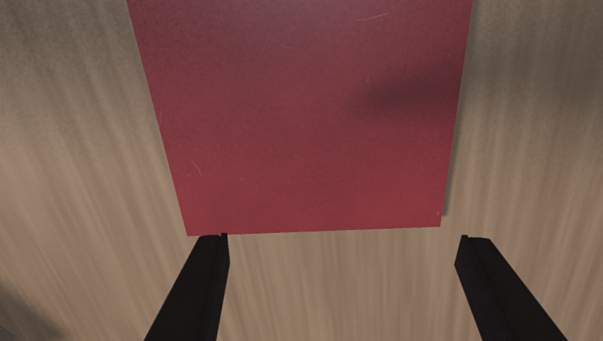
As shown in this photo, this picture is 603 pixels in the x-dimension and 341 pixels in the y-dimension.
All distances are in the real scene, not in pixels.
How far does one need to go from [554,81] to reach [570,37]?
15 millimetres

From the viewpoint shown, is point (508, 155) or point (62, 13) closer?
point (62, 13)

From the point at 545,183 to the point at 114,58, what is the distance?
6.26 inches

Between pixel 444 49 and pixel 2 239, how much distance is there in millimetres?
187

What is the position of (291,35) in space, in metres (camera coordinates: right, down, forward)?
(-0.003, -0.040, 0.141)

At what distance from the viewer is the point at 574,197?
18.3 centimetres

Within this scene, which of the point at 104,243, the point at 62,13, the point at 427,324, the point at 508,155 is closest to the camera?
the point at 62,13

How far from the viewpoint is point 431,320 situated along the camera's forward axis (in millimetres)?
225

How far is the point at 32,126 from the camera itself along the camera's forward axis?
16.7 cm

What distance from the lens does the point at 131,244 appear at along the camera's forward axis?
0.651 feet

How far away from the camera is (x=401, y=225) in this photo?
0.183 meters

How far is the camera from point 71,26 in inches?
5.77

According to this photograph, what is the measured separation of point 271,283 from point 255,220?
0.042 meters

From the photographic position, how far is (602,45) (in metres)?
0.149

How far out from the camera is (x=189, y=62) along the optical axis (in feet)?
0.479

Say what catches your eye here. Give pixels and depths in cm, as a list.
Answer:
- tile (304,109): 15.5 cm

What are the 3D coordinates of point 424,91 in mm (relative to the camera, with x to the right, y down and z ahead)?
(39, -25, 151)
